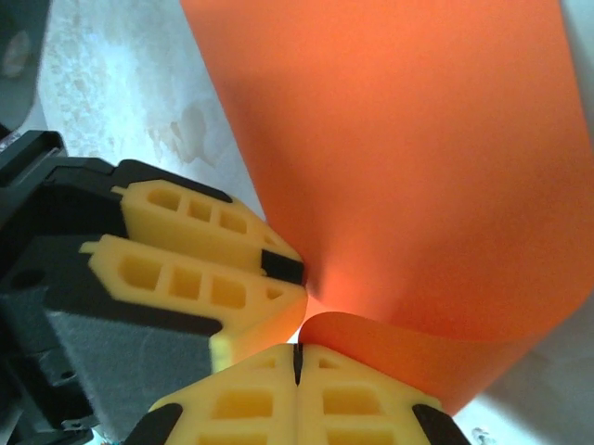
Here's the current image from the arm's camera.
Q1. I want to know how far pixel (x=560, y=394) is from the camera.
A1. Measured from the camera, pixel (x=560, y=394) is 72 millimetres away.

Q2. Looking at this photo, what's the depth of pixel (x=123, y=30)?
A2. Judging by eye, pixel (x=123, y=30) is 206 millimetres from the camera.

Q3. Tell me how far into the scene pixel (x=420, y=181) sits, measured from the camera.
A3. Seen from the camera, pixel (x=420, y=181) lies at a depth of 84 millimetres.

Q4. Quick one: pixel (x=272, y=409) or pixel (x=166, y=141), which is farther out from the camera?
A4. As for pixel (x=166, y=141) and pixel (x=272, y=409), the farther away is pixel (x=166, y=141).

